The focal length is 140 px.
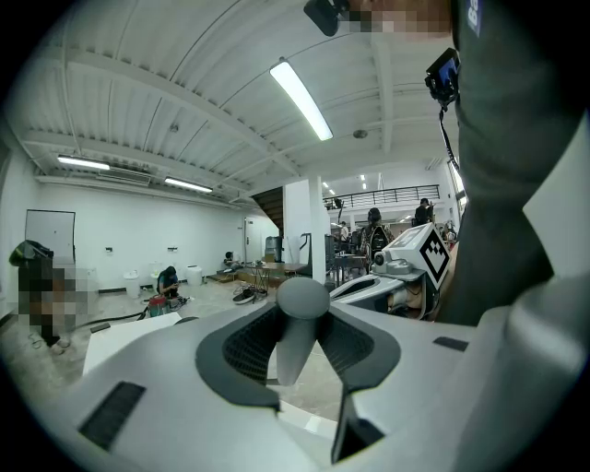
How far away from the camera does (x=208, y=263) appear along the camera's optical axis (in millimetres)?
4343

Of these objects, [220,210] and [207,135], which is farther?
[220,210]

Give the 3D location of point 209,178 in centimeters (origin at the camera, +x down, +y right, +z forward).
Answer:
(-141.3, -211.0, 299.0)

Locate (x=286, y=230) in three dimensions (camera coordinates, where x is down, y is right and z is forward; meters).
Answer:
(-0.143, -0.236, 3.652)

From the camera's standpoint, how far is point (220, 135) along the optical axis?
189.7 centimetres

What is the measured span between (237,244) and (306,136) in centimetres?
471.1

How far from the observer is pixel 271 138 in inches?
84.38

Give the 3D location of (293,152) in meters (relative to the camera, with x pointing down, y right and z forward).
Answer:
(-1.693, -0.032, 2.596)

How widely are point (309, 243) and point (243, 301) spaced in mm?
2058

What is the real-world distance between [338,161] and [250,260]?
15.592 ft

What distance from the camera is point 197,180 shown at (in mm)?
3290

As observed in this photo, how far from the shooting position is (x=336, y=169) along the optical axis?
274.8 cm

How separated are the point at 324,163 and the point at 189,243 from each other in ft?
14.830

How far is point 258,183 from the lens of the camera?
12.416 ft

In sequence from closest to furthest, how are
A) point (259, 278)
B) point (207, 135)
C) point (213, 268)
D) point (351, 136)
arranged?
point (207, 135)
point (351, 136)
point (259, 278)
point (213, 268)

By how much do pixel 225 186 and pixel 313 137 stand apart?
2960 mm

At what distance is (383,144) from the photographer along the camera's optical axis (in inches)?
79.99

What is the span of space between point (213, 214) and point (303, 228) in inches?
130.55

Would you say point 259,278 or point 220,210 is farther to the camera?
point 220,210

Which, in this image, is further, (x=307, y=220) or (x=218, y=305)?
(x=307, y=220)

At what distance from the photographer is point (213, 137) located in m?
1.900

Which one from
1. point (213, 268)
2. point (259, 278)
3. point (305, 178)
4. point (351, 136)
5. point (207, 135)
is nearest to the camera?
point (207, 135)

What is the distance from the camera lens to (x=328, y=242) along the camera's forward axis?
12.209 feet
